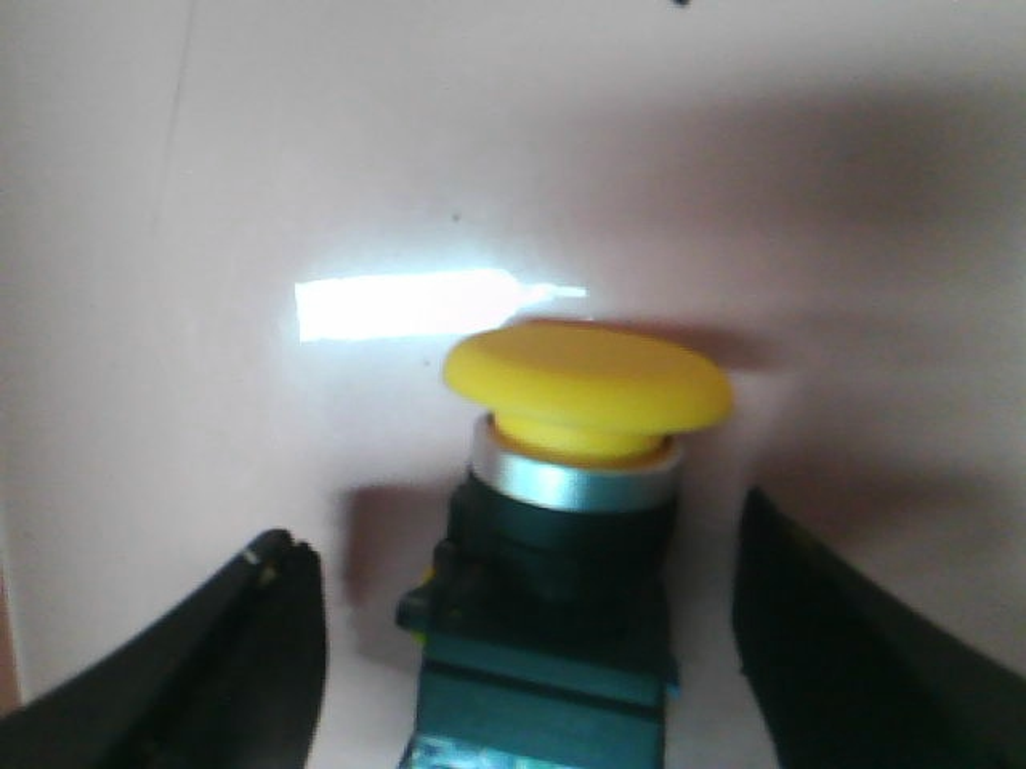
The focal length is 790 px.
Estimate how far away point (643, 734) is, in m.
0.101
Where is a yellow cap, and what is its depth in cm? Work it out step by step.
Position in the image: (579, 393)
Endpoints: (460, 393), (730, 393)
Span in pixels = 730 - 460 = 270 px
Physical span ~ 3.5 cm
Distance from the camera = focal length * physical span / span in pixels = 790 * 3.5 / 270 = 10.2 cm
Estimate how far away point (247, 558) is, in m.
0.102
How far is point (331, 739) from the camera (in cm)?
14.5
